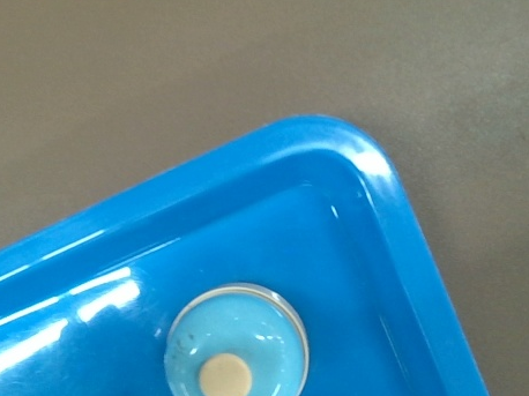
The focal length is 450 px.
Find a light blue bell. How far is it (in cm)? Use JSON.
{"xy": [237, 370], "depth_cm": 17.1}
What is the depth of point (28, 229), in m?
0.225
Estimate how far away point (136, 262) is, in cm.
21.6
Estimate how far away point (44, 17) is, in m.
0.217
